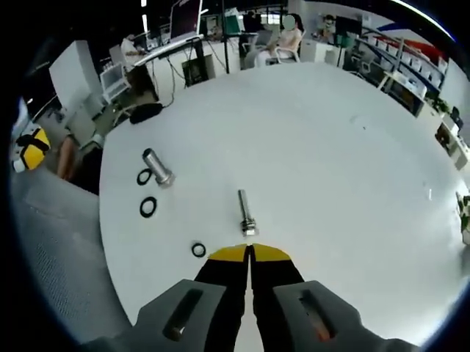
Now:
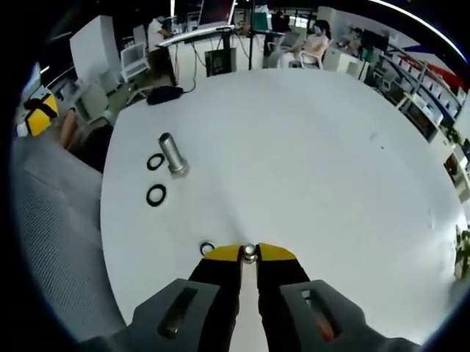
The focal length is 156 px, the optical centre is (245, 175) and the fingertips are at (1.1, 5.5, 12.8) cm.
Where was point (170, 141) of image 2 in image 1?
[153, 156]
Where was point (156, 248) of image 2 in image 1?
[154, 256]
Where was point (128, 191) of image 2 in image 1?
[124, 205]
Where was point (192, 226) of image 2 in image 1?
[183, 231]
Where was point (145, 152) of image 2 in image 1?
[134, 169]
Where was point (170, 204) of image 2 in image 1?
[160, 214]
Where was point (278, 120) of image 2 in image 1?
[256, 119]
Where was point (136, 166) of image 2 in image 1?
[127, 183]
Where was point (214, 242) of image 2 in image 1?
[205, 242]
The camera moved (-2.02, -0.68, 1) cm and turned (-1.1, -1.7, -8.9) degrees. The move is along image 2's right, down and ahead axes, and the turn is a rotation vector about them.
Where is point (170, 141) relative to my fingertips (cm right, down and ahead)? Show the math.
Same point in image 1: (153, 156)
Lens distortion: too large to triangulate
Estimated depth ≈ 16.7 cm
Right of the camera ≈ -8.9 cm
Down from the camera ≈ -4.0 cm
Offset = (right, down, depth) − fingertips = (-8.9, -4.0, 16.7) − (1.1, 5.5, 12.8) = (-10.0, -9.5, 3.9) cm
Would the fingertips close on that exact spot? no
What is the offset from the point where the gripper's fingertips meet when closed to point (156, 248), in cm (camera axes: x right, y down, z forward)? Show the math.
Same point in image 1: (154, 256)
Lens distortion: large, but it mostly cancels out here
With the camera's turn undone = (154, 256) rotated by (1.1, 1.7, 8.9) degrees = (150, 237)
Disparity in y = 237 − 248 = -11 px
Pixels from centre = 237 − 175 = 62 px
Depth = (focal length × move down − pixels from centre × move ahead) ÷ disparity = (156 × (-0.68) − 62 × 1) ÷ (-11) = (-106.08 − 62) ÷ (-11) = -168.08 ÷ (-11) = 15.3 cm
Right of the camera ≈ -10.9 cm
Down from the camera ≈ 9.1 cm
Offset = (right, down, depth) − fingertips = (-10.9, 9.1, 15.3) − (1.1, 5.5, 12.8) = (-12.0, 3.6, 2.5) cm
Would the fingertips close on that exact spot? no
